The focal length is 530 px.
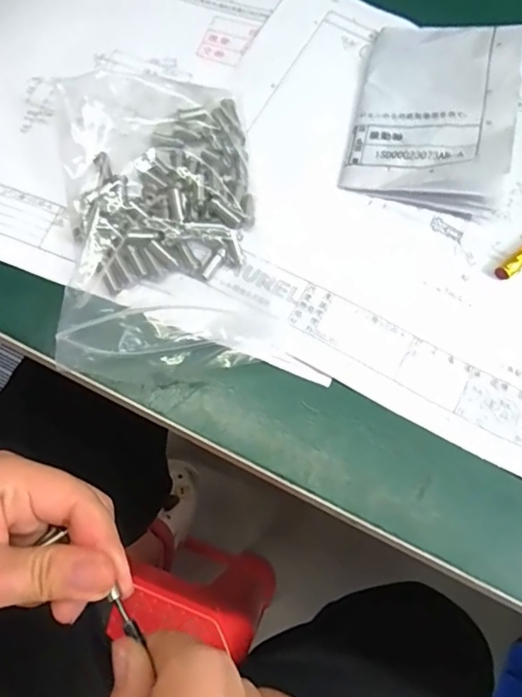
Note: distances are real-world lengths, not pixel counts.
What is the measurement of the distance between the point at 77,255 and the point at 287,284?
97 mm

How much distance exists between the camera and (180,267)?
244mm

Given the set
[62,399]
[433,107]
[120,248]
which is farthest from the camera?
[62,399]

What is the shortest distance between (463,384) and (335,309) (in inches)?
2.56

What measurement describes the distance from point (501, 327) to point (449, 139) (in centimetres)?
9.4

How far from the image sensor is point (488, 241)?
0.856 ft

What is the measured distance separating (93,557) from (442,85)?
26.7 cm

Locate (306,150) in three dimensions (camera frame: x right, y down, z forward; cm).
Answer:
(2.3, -10.0, 27.3)

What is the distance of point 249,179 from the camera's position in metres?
0.26

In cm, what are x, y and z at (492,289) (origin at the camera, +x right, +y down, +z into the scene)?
(10.9, -2.7, 25.3)

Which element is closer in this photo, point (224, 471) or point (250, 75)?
point (250, 75)

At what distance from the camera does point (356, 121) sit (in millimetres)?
276

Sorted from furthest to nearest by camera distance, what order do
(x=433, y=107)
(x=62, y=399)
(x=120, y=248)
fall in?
(x=62, y=399) → (x=433, y=107) → (x=120, y=248)

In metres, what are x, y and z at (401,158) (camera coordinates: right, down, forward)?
(0.068, -0.092, 0.262)

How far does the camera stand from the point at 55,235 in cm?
25.0

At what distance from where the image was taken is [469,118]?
0.853 feet

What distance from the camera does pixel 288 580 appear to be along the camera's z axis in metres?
0.86

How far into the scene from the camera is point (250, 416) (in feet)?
0.91

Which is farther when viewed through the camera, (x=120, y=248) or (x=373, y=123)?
(x=373, y=123)

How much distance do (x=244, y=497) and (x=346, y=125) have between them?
0.71 metres

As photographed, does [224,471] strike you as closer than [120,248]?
No

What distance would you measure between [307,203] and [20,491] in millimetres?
183

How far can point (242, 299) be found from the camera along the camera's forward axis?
244 mm
